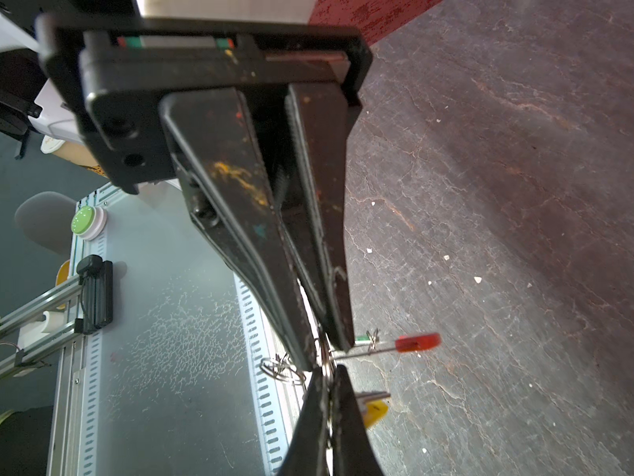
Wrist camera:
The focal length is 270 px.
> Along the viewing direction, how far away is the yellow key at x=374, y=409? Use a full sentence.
From where the picture was taken, the yellow key at x=374, y=409 is about 12.2 cm away.
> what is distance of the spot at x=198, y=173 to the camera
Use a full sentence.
The spot at x=198, y=173 sits 7.2 cm from the camera.
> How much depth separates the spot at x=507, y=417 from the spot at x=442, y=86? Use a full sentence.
In this image, the spot at x=442, y=86 is behind the spot at x=507, y=417 by roughly 17.0 cm.
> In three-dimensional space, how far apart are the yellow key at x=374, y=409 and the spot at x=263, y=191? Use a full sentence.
The spot at x=263, y=191 lies at a distance from the yellow key at x=374, y=409 of about 10.5 cm.
